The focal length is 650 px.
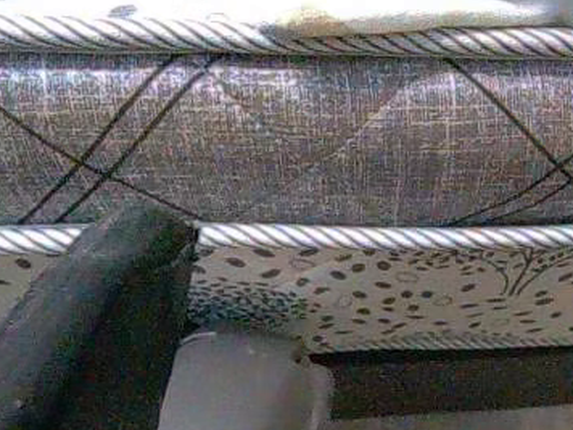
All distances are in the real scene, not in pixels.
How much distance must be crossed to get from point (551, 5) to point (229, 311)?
0.631 ft

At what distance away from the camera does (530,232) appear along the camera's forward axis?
246mm

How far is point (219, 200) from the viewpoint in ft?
0.732

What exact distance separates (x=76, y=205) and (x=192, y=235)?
0.134 m

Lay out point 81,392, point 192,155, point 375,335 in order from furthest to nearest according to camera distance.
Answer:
1. point 375,335
2. point 192,155
3. point 81,392

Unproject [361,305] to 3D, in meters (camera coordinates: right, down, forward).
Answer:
(0.035, 0.041, 0.299)

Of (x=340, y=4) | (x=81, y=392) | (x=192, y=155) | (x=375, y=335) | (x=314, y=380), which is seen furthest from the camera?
(x=375, y=335)

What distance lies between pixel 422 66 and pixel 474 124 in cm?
2.5

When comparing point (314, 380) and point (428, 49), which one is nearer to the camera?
point (428, 49)

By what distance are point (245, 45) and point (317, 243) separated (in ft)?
0.262

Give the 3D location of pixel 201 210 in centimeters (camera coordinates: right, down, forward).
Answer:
(-2.8, -0.2, 22.8)

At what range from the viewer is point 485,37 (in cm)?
19.0

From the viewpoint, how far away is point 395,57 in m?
0.193

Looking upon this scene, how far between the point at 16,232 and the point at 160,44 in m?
0.089

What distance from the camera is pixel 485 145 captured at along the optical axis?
206 mm

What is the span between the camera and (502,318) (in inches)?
12.79

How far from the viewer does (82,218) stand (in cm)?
23.1

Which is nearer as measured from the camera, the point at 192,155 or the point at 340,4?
the point at 340,4

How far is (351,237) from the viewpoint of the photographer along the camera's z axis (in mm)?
238

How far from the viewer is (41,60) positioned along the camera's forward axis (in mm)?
192

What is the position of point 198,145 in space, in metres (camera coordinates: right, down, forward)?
(-0.026, -0.021, 0.203)

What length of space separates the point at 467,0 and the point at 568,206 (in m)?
0.099

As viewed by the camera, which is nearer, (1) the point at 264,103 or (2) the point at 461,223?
(1) the point at 264,103
